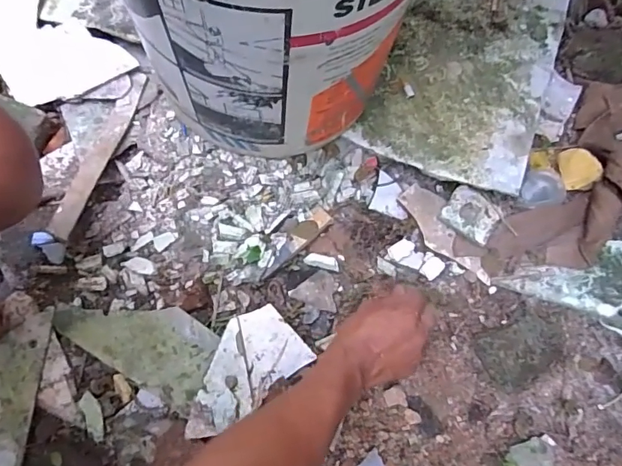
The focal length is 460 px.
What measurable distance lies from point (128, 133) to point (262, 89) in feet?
0.852

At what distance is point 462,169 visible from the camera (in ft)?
1.775

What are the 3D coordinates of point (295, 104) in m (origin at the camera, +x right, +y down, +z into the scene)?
(-0.014, -0.118, 0.421)

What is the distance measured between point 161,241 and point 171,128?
141mm

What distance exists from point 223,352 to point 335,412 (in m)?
0.153

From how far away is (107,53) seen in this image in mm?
573

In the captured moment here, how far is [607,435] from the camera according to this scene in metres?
0.478

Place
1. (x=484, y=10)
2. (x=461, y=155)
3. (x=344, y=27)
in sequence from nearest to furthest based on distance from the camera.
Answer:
(x=344, y=27)
(x=461, y=155)
(x=484, y=10)

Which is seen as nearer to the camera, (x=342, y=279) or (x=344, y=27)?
(x=344, y=27)

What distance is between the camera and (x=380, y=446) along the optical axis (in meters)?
0.482

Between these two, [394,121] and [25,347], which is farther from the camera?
[394,121]

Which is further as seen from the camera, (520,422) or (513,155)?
(513,155)

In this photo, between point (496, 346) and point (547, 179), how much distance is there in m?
0.222

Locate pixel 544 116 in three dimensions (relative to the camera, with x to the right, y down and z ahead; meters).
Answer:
(0.300, -0.149, 0.590)

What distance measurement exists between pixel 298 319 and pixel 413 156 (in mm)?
234

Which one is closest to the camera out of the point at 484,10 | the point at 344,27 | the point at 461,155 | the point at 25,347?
the point at 344,27

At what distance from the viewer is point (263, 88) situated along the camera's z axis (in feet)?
1.292

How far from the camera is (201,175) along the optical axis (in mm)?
531

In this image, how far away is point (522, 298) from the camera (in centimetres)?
52.3

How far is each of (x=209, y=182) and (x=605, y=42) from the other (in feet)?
1.792

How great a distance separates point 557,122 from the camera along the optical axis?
590mm

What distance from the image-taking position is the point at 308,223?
53.5 centimetres

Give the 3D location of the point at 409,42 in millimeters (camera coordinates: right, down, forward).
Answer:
(128, -247, 599)
